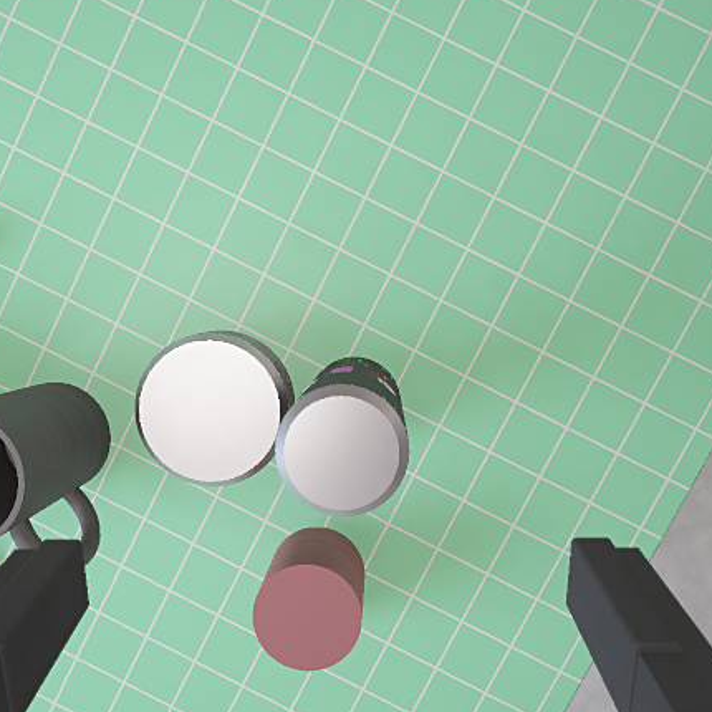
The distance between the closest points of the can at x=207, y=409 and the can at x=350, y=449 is 0.008 m.
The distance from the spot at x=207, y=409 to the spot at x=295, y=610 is 0.114 m.
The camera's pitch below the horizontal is 85°.
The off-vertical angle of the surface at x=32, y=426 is 0°.
